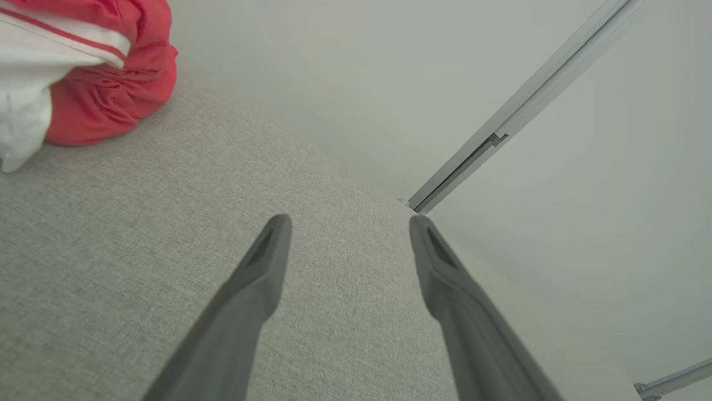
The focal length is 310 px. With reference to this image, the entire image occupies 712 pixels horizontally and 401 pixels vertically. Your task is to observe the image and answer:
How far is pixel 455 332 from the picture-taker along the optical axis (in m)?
0.070

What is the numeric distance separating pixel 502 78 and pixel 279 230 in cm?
66.0

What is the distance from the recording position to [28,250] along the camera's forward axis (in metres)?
0.155

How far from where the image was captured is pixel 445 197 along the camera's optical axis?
77.6 cm

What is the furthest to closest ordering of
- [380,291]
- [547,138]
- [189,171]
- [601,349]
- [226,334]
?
[547,138] > [601,349] > [380,291] > [189,171] > [226,334]

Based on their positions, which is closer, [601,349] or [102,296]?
[102,296]

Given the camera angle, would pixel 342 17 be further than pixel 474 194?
No

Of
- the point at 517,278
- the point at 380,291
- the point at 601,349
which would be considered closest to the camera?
the point at 380,291

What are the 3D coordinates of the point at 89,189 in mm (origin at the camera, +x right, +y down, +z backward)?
(-169, -7, -196)

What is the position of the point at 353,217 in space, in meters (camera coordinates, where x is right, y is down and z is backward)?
(-0.003, 0.019, -0.344)

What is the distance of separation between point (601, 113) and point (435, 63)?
357 mm

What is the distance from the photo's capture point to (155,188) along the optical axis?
224 millimetres

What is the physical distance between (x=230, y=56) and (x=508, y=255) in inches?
32.90

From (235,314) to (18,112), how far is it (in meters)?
0.186

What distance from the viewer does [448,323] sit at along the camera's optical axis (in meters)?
0.073

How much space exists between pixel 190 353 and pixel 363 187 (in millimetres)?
371

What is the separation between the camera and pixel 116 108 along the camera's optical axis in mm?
215

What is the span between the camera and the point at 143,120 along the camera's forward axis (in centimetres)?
26.4

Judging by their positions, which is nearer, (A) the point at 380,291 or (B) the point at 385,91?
(A) the point at 380,291

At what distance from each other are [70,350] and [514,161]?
763mm

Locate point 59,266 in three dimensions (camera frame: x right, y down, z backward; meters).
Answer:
(-0.155, 0.034, -0.159)

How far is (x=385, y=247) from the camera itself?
33.7 cm

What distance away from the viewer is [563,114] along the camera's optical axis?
2.086 ft
